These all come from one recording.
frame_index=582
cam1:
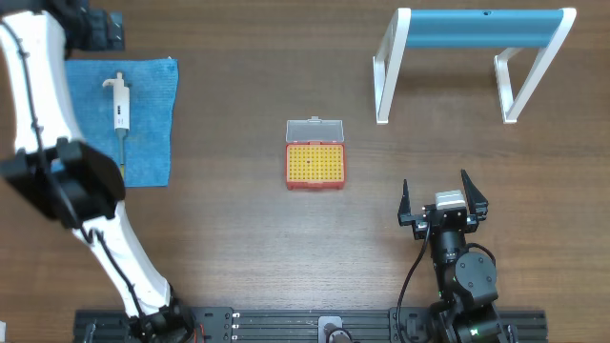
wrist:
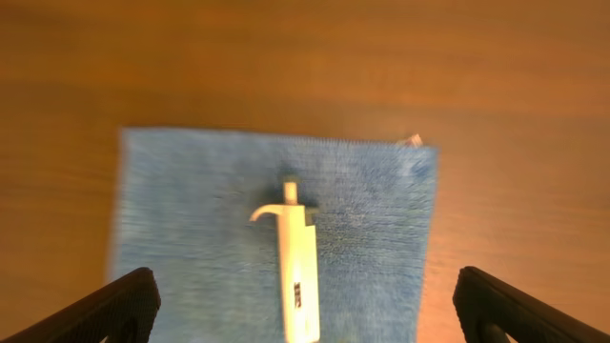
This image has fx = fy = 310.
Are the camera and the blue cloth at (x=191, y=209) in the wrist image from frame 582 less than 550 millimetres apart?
Yes.
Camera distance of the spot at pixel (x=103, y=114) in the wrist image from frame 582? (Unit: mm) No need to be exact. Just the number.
296
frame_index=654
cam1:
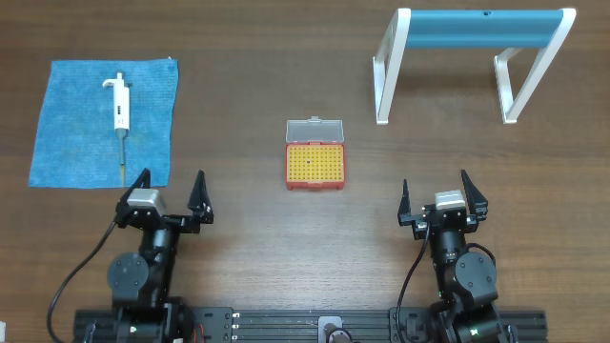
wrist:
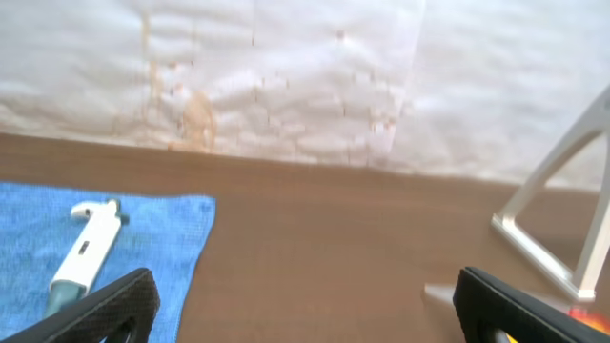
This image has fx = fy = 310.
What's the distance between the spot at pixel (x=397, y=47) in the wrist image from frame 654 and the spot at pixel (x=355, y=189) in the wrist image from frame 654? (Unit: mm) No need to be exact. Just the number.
275
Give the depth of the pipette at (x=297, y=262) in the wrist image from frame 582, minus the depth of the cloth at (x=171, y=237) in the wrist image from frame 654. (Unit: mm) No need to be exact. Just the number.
-117
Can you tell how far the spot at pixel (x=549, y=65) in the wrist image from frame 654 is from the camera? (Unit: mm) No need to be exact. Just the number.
612
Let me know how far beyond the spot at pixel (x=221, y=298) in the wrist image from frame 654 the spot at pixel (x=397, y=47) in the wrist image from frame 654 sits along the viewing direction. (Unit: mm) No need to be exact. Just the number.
258
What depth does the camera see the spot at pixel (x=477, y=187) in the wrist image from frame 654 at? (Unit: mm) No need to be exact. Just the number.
659
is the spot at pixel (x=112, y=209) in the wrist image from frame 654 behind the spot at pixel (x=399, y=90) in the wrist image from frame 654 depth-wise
No.
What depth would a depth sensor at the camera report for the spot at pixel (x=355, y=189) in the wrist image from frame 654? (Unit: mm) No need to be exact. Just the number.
565
